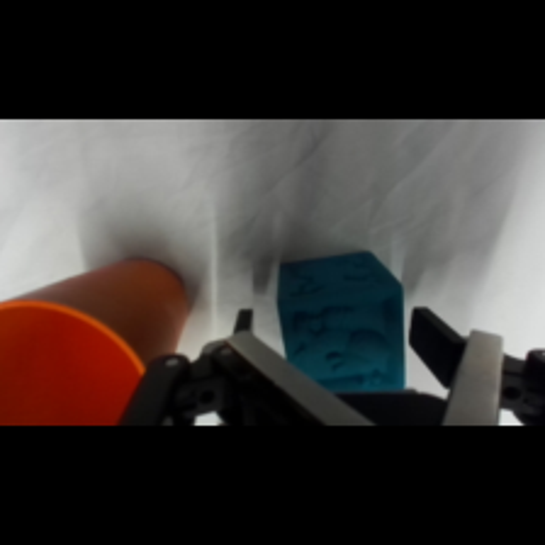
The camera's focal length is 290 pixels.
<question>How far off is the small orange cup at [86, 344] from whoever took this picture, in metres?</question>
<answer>0.170m</answer>
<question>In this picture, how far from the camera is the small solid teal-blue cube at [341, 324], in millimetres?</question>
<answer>132mm</answer>
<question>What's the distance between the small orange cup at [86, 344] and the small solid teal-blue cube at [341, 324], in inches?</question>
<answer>5.7in</answer>
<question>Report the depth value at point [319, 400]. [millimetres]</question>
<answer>78mm</answer>
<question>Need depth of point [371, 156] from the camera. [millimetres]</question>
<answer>155mm</answer>
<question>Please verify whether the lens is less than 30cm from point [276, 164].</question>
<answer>yes</answer>
